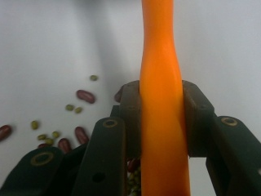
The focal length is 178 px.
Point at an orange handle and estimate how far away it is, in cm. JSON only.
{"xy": [160, 82], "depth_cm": 7.7}
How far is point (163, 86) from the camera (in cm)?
7.7
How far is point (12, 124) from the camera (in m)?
0.12
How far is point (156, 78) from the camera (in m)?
0.08
